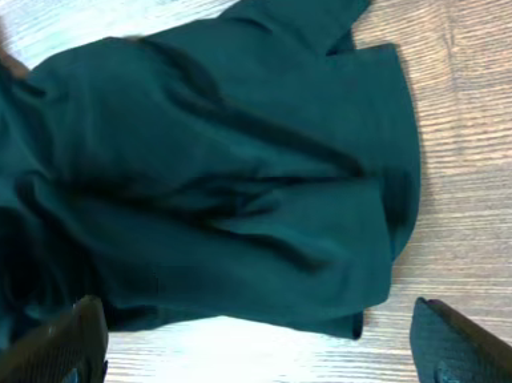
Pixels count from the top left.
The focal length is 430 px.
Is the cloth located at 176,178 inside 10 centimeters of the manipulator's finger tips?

Nope

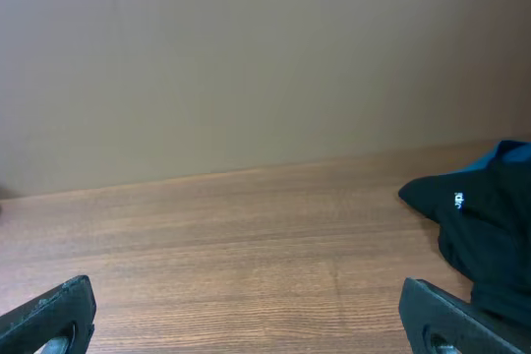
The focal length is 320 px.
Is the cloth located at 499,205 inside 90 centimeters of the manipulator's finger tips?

Yep

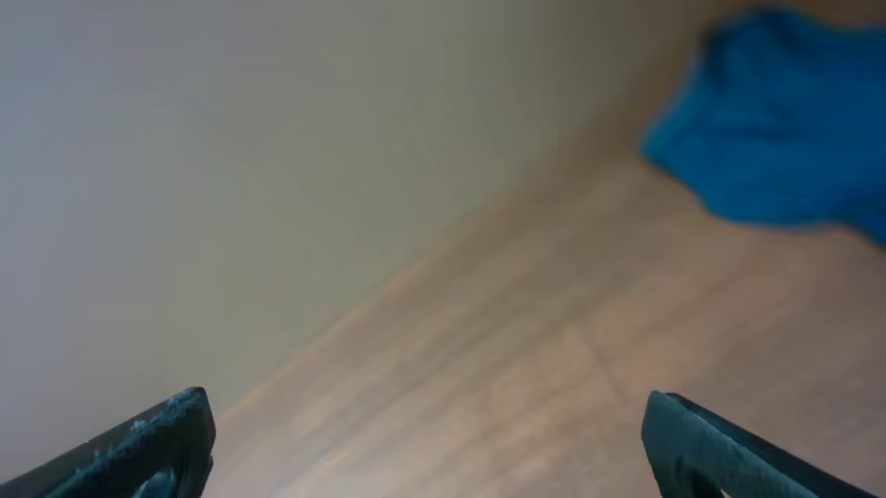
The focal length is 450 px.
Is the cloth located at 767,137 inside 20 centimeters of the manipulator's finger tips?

Nope

